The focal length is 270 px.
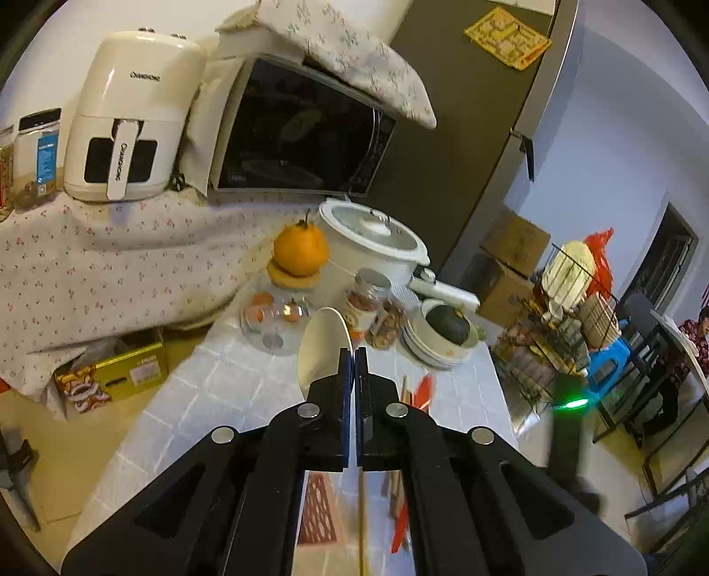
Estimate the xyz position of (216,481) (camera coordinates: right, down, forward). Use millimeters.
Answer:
(-33, 46, 47)

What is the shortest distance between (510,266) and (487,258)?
6.14 inches

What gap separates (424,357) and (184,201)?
21.78 inches

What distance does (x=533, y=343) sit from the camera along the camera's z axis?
2.096 ft

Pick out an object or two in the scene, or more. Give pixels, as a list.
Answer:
- white spoon [324, 346]

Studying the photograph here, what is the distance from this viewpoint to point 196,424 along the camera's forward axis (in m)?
0.265

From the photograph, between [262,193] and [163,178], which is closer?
[163,178]

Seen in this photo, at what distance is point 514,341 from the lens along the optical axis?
682mm

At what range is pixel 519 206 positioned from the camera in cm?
116.5

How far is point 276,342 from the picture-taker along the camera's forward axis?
433 mm

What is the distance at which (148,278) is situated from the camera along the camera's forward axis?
1.368 feet

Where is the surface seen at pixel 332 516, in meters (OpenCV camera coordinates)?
(-0.018, 0.185, 0.165)

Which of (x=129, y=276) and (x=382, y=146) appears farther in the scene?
(x=382, y=146)

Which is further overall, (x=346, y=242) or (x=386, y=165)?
(x=386, y=165)

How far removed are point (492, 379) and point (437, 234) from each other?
473 millimetres

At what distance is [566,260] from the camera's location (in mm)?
585

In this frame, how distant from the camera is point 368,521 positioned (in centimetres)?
24.2

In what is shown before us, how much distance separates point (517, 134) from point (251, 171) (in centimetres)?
71.0
